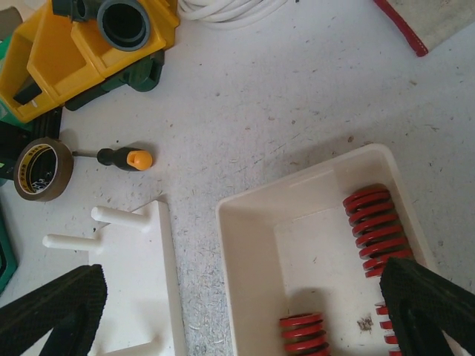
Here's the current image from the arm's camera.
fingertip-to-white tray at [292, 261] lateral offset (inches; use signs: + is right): 1.6
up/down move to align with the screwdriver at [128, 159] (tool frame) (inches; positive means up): -2.2
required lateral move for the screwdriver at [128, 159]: left
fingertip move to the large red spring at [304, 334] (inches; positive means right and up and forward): 1.6, -3.8, 1.8
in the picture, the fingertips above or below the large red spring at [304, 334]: above
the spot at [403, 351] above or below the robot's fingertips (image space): below
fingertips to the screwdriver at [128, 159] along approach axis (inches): 8.9
